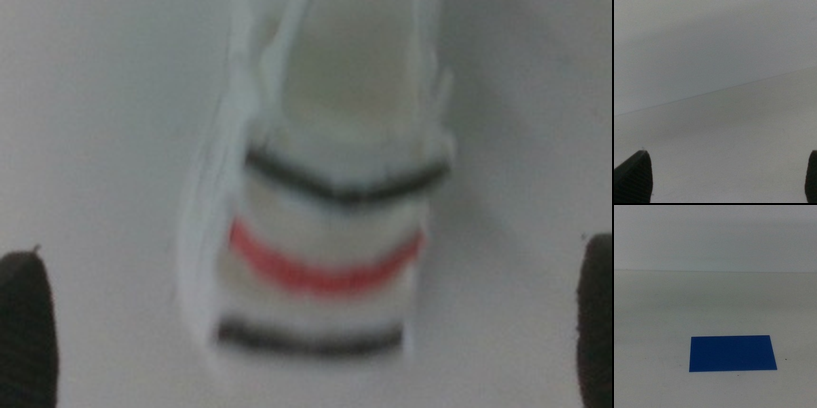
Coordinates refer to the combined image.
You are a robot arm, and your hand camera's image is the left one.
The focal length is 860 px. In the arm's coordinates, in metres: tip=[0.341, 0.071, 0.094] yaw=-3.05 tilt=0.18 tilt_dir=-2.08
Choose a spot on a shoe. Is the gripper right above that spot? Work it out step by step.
Shoe: pixel (318, 172)
Where the gripper would land: (289, 184)
Offset right in the image ≈ 0.006 m
Offset up in the image ≈ 0.001 m
Image right, in the arm's axes = (cos(yaw), sin(yaw)) = (cos(-3.05), sin(-3.05)) = (-0.996, -0.091)
Image up, in the arm's axes = (-sin(yaw), cos(yaw)) = (0.091, -0.996)
Move = offset right · image right + offset up · image up = 0.006 · (-0.996, -0.091) + 0.001 · (0.091, -0.996) = (-0.006, -0.002) m
Target = tip + move = (0.341, 0.071) + (-0.006, -0.002) = (0.335, 0.069) m
Length of the move = √((-0.006)² + (-0.002)²) = 0.006 m
Lined up (within 0.02 m)? 0.006 < 0.02, so yes
